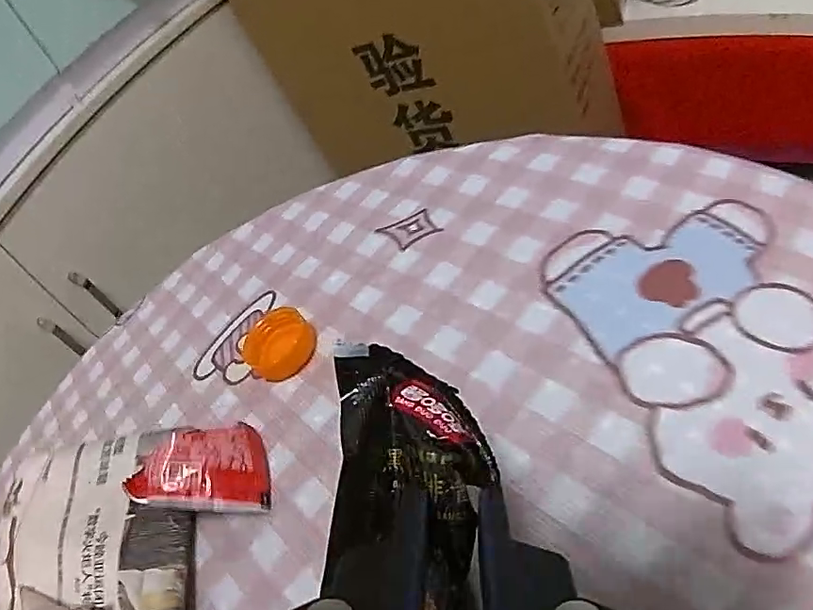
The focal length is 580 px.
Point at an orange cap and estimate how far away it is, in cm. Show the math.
Location: (279, 344)
Opposite edges: (253, 371), (305, 319)
Size in the image = √((305 − 253)² + (371 − 319)²) = 74 px
Real size ≈ 3.0 cm
Depth = focal length × real size ÷ size in the image = 580 × 3.0 ÷ 74 = 23.5 cm
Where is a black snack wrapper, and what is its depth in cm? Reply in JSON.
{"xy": [404, 425], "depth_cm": 12.3}
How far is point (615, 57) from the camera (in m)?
0.966
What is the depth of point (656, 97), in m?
1.008
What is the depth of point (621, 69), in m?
0.982
